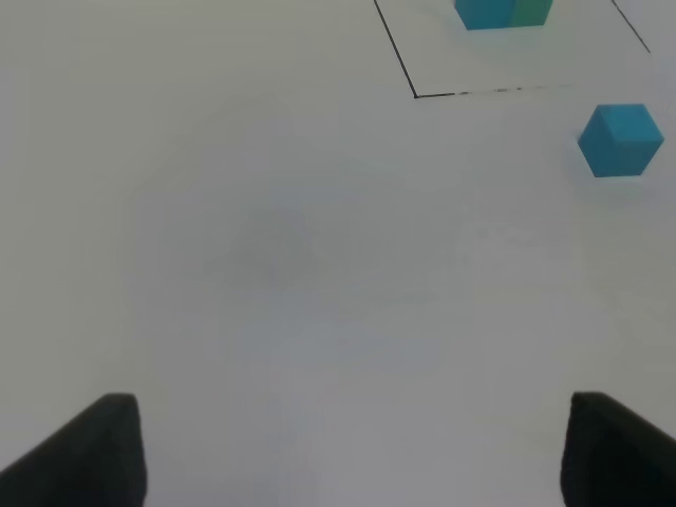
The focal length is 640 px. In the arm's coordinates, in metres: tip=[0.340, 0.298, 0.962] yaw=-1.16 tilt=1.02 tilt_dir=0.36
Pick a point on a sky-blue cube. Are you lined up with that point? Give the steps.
Sky-blue cube: at (620, 142)
Spot straight below the gripper: below the image
Error right in the image: about 0.221 m
Error up in the image: about 0.297 m
Image right, in the arm's axes = (cos(yaw), sin(yaw)) = (cos(-1.16), sin(-1.16)) = (0.399, -0.917)
Image up, in the arm's axes = (-sin(yaw), cos(yaw)) = (0.917, 0.399)
Move = error right * image right + error up * image up = 0.221 * (0.399, -0.917) + 0.297 * (0.917, 0.399) = (0.361, -0.084) m
Goal = tip + move = (0.340, 0.298) + (0.361, -0.084) = (0.701, 0.214) m
Length of the move = sqrt(0.361^2 + (-0.084)^2) = 0.371 m
Lined up (within 0.02 m)? 0.371 >= 0.02, so no
